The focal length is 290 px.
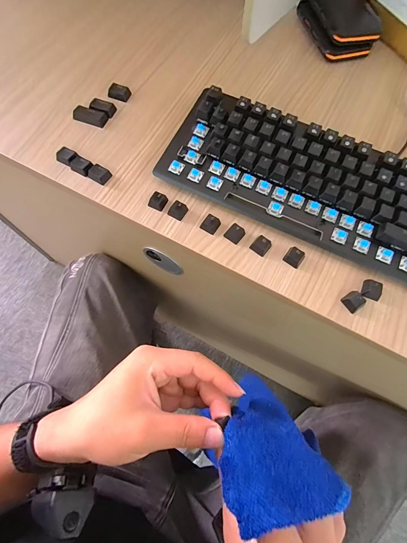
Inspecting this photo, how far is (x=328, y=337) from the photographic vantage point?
67.8 cm

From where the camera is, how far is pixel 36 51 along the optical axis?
1.324 feet

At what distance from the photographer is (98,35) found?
0.419 meters

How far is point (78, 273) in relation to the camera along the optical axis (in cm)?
53.1

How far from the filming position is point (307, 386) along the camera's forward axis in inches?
28.78

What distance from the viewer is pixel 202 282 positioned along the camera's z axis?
0.812 m

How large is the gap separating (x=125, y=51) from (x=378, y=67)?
357mm

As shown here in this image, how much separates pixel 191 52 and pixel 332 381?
70.1cm

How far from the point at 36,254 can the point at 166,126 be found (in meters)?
0.925

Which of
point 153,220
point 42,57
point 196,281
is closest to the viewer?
point 153,220

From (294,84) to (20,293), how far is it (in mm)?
1066

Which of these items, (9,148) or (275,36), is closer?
(9,148)

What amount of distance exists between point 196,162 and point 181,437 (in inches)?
10.55

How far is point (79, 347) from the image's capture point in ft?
1.528

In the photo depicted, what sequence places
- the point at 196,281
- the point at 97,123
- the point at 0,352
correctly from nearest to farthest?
the point at 97,123
the point at 196,281
the point at 0,352

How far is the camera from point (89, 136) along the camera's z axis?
1.176 ft

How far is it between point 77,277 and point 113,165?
0.849ft

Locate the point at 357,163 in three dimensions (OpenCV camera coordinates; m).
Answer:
(0.163, -0.114, 0.306)

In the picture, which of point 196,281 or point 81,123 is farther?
point 196,281

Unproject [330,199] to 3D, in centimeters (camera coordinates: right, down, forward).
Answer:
(13.2, -7.5, 30.1)

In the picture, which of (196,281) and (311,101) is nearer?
(311,101)

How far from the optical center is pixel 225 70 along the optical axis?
1.324 feet

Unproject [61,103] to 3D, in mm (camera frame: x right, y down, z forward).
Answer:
(-186, -220, 381)
